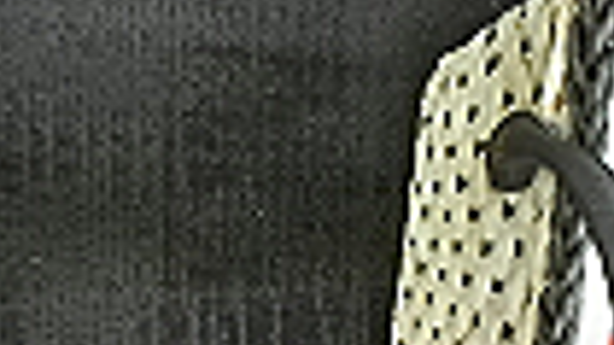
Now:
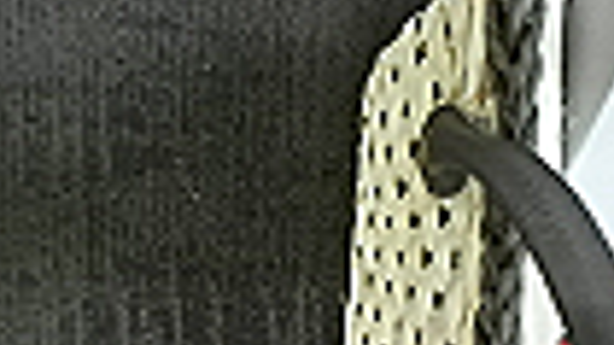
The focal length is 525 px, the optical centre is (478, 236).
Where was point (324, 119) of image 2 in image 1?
[376, 140]
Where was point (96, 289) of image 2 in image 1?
[171, 295]
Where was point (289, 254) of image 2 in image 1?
[342, 265]
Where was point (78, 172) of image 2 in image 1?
[157, 188]
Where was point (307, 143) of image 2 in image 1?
[360, 161]
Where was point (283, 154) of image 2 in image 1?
[339, 172]
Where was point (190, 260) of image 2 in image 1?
[254, 270]
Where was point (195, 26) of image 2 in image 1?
[264, 54]
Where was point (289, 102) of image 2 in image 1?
[345, 123]
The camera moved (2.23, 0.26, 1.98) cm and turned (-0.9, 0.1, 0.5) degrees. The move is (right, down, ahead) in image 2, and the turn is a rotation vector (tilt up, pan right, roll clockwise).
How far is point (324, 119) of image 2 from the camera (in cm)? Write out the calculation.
In image 1: (376, 140)
Lens distortion: small
Corrected for the turn = (376, 140) rotated by (0.9, -0.1, -0.5) degrees = (374, 132)
Disparity in x = 374 - 324 = 50 px
Pixels from centre = 374 - 478 = -104 px
Depth = (focal length * move right - pixels from centre * move ahead) / disparity = (525 * 2.23 - (-104) * 1.98) / 50 = (1170.75 - (-205.92)) / 50 = 1376.67 / 50 = 27.5 cm
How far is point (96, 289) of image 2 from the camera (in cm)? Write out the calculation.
In image 1: (171, 295)
Lens distortion: small
Corrected for the turn = (171, 295) rotated by (0.9, -0.1, -0.5) degrees = (171, 289)
Disparity in x = 171 - 96 = 75 px
Pixels from centre = 171 - 478 = -307 px
Depth = (focal length * move right - pixels from centre * move ahead) / disparity = (525 * 2.23 - (-307) * 1.98) / 75 = (1170.75 - (-607.86)) / 75 = 1778.61 / 75 = 23.7 cm
